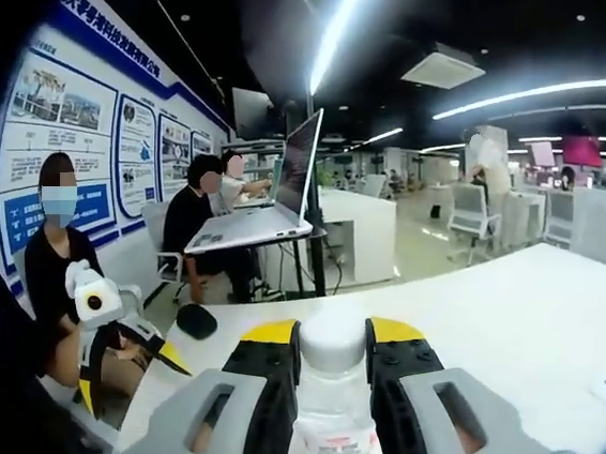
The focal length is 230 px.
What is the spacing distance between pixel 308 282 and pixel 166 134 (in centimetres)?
231.0

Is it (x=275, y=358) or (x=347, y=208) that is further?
(x=347, y=208)

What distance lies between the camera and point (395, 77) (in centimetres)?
298.0

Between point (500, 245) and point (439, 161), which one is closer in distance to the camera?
point (500, 245)

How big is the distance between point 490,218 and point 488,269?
2.268 metres

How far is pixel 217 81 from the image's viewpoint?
309.1 centimetres

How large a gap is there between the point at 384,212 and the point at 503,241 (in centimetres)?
172.0

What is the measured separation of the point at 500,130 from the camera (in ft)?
10.879

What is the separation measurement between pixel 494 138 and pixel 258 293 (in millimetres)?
5461

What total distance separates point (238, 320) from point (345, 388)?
0.781 feet

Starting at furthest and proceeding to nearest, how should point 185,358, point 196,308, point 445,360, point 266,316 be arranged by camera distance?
1. point 266,316
2. point 196,308
3. point 185,358
4. point 445,360

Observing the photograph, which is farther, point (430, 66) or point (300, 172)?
point (430, 66)

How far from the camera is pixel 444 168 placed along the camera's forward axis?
4349mm

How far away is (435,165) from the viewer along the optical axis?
4.455m

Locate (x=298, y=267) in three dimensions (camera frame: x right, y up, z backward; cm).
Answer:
(-3.6, -28.2, -158.4)

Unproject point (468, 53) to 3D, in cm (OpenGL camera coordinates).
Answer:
(211.4, 234.5, -173.1)

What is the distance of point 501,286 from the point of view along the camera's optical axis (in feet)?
1.178

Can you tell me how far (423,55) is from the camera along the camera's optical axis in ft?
6.565

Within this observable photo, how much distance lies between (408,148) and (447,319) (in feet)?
16.882

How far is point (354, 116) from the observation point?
15.203 feet

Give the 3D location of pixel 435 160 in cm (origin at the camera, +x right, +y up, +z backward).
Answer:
(301.2, 154.5, -443.7)

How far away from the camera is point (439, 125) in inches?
166.69

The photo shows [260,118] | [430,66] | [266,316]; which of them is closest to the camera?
[266,316]
